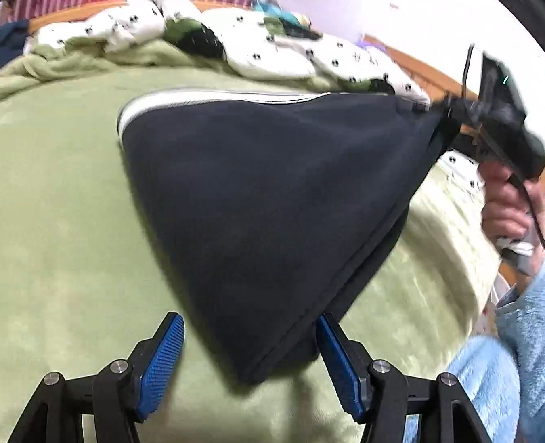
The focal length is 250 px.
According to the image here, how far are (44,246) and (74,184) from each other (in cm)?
7.8

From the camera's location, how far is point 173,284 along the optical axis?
0.496ft

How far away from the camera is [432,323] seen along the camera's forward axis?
20.2 centimetres

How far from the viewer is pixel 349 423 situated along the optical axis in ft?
0.39

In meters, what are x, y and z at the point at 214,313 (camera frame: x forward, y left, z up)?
(0.119, 0.030, -0.047)

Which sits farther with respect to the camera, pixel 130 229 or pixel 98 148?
pixel 98 148

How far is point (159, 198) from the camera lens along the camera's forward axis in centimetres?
15.5

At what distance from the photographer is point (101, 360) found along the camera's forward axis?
99 millimetres

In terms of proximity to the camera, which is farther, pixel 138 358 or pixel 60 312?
pixel 60 312

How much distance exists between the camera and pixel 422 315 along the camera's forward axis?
205mm

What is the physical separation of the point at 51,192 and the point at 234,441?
0.843 ft

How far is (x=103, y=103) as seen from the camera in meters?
0.33

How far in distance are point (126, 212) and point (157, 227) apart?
0.166 ft

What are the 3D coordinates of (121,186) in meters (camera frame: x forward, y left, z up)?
(0.200, 0.139, 0.037)

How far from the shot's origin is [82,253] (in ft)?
0.46

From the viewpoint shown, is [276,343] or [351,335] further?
[351,335]

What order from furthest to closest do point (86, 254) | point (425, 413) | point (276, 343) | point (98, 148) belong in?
point (98, 148) → point (86, 254) → point (276, 343) → point (425, 413)

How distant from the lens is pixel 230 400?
0.11m

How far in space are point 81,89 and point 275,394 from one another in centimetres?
63.6

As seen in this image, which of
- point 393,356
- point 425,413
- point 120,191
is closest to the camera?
point 425,413

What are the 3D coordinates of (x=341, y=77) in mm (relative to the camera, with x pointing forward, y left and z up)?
(703, -235, 482)

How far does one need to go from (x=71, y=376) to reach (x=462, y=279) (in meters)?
0.43
